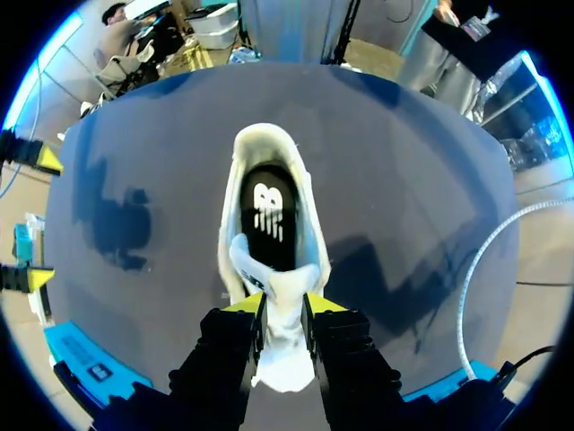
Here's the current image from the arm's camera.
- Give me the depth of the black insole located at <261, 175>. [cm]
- 19.7 centimeters or so.
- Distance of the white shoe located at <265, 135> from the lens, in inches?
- It's roughly 5.2 inches from the lens.
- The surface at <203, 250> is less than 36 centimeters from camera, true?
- yes
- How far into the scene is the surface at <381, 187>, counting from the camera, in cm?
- Close to 24.3 centimeters.
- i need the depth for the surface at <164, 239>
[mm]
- Approximately 235 millimeters.
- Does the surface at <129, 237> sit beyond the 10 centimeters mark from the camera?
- yes
